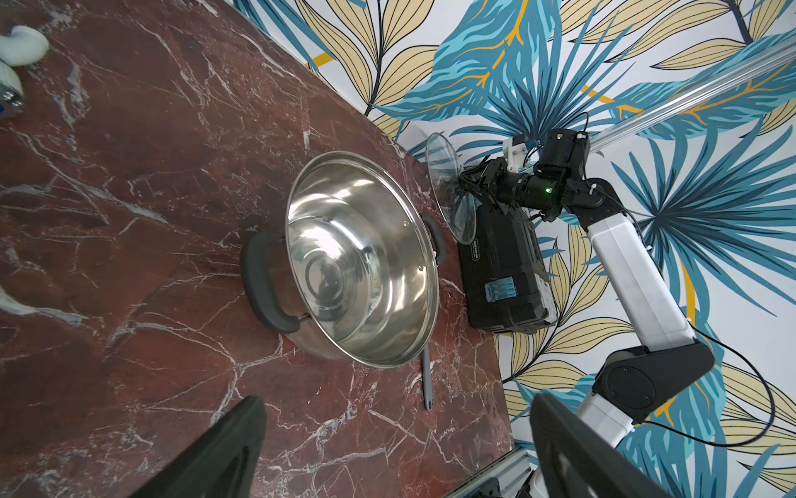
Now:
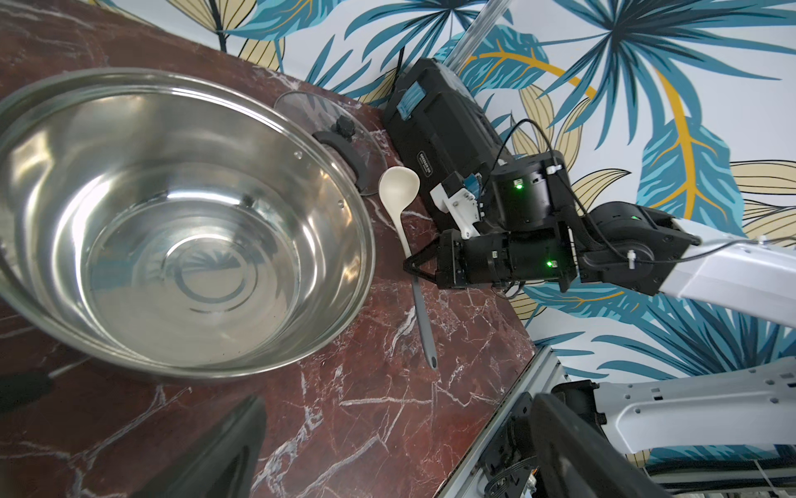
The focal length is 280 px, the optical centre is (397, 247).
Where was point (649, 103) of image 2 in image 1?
[669, 284]
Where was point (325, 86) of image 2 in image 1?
[420, 159]
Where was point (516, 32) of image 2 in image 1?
hidden
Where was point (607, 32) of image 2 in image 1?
[651, 216]
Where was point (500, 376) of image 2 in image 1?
[479, 453]
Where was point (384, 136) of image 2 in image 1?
[449, 212]
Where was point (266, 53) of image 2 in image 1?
[392, 126]
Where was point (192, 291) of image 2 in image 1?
[311, 286]
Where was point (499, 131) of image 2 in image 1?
[541, 248]
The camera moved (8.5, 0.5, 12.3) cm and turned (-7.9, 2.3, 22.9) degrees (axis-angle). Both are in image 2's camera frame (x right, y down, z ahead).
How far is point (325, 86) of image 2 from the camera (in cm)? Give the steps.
In image 1: (420, 159)
Lens distortion: small, but non-square pixels can throw off triangulation
Depth ≈ 67.4 cm
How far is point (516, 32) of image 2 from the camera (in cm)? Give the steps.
In image 1: hidden, so can't triangulate
Depth ≈ 68.8 cm
